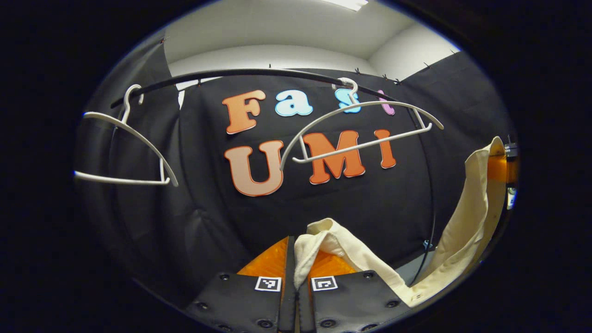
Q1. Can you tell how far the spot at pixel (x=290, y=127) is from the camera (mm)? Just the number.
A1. 898

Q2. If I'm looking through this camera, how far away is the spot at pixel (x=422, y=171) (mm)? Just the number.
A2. 984

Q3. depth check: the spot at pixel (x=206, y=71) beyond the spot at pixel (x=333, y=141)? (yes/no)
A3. no

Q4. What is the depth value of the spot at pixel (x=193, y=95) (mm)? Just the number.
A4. 837

